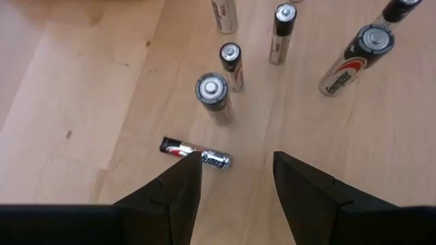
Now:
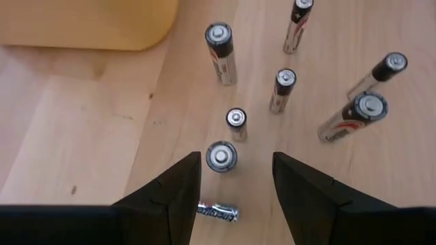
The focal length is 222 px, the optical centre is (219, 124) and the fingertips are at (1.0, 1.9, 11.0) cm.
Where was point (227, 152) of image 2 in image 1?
[217, 84]
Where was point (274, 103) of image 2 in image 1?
[273, 49]
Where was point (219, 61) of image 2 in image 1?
[218, 0]
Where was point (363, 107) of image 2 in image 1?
[367, 40]
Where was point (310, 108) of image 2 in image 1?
[312, 59]
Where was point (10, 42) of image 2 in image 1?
out of view
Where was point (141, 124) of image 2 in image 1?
[137, 71]
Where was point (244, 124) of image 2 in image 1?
[239, 61]
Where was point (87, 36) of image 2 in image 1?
out of view
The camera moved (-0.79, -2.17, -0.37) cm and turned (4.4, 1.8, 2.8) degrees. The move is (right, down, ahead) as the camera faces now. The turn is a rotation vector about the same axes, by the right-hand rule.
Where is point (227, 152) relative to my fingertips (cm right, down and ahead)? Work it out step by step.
In image 1: (217, 84)
Lens distortion: small
Without the rotation = (217, 84) rotated by (-4.4, -1.8, -2.8) degrees = (209, 102)
Shift in y = 102 - 152 = -50 px
Pixels from centre = 102 - 124 = -22 px
Depth = (focal length * move down - pixels from centre * move ahead) / shift = (222 * (-2.17) - (-22) * (-0.37)) / (-50) = (-481.74 - 8.14) / (-50) = -489.88 / (-50) = 9.8 cm
Right of the camera = (x - centre x) * depth / focal length = (227 - 219) * 9.8 / 222 = 0.4 cm
Down from the camera = (y - centre y) * depth / focal length = (152 - 124) * 9.8 / 222 = 1.2 cm
From the fingertips = (right, down, depth) - fingertips = (0.4, 1.2, 9.8) - (1.0, 1.9, 11.0) = (-0.6, -0.7, -1.2) cm
Between the fingers? maybe
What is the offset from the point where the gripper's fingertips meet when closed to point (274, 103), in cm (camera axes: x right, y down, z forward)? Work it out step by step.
In image 1: (273, 49)
Lens distortion: small
Without the rotation = (273, 49) rotated by (-4.4, -1.8, -2.8) degrees = (261, 66)
Shift in y = 66 - 103 = -37 px
Pixels from centre = 66 - 124 = -58 px
Depth = (focal length * move down - pixels from centre * move ahead) / shift = (222 * (-2.17) - (-58) * (-0.37)) / (-37) = (-481.74 - 21.46) / (-37) = -503.2 / (-37) = 13.6 cm
Right of the camera = (x - centre x) * depth / focal length = (274 - 219) * 13.6 / 222 = 3.4 cm
Down from the camera = (y - centre y) * depth / focal length = (103 - 124) * 13.6 / 222 = -1.3 cm
From the fingertips = (right, down, depth) - fingertips = (3.4, -1.3, 13.6) - (1.0, 1.9, 11.0) = (2.4, -3.2, 2.6) cm
Between the fingers? no
